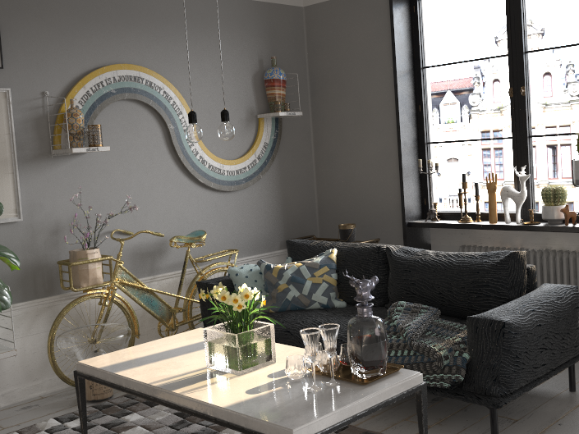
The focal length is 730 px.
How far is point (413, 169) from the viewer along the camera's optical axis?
5.64 meters

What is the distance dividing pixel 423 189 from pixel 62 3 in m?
2.95

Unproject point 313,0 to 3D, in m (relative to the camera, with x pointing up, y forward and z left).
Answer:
(1.82, 6.06, -0.20)

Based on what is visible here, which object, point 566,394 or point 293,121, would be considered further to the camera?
point 293,121

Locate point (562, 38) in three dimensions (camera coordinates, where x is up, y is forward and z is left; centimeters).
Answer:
(901, 3577, -1377)

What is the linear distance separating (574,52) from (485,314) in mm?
35788

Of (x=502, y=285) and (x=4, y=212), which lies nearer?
(x=502, y=285)

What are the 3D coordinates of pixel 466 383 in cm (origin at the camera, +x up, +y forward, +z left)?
(-79, 344, -84)

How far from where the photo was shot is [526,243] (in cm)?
521

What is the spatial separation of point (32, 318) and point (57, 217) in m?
0.65

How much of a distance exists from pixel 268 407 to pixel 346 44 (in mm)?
3894

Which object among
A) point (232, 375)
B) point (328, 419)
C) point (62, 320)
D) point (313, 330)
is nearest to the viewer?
point (328, 419)

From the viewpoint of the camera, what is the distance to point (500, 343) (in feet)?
10.8

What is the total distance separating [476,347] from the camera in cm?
335

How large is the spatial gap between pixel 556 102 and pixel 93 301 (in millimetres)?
35508

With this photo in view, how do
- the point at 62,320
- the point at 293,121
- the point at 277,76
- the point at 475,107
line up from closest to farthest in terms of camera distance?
the point at 62,320 < the point at 277,76 < the point at 293,121 < the point at 475,107

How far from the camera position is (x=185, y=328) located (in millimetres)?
5378

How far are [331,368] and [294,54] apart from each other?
3.84m

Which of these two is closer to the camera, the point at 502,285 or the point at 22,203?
the point at 502,285

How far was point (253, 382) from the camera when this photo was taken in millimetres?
2891

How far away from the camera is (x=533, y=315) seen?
3.46 metres

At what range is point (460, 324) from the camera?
3.72 meters

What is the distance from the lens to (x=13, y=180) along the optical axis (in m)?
4.46
